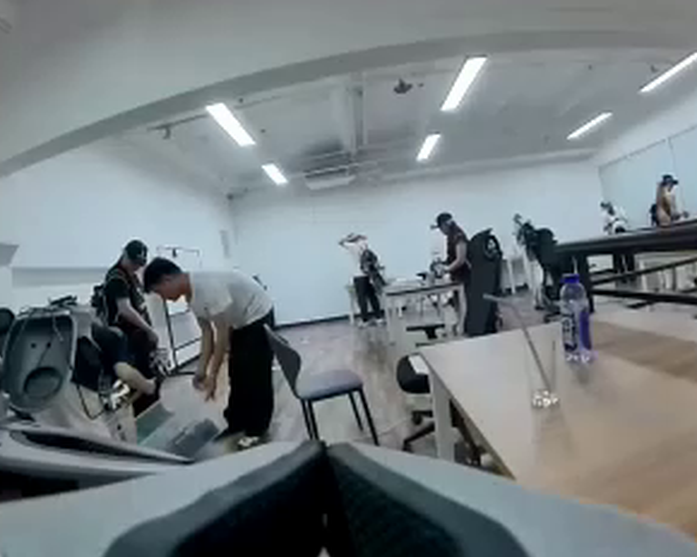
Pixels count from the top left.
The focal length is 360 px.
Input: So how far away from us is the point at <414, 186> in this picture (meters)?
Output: Around 5.624m
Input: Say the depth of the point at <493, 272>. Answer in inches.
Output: Around 69.4in
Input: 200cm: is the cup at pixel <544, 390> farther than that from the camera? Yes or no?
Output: No
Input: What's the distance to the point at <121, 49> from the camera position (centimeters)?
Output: Around 177.4cm
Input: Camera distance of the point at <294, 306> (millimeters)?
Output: Around 5761mm
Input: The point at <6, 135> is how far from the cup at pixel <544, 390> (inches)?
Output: Around 127.7in
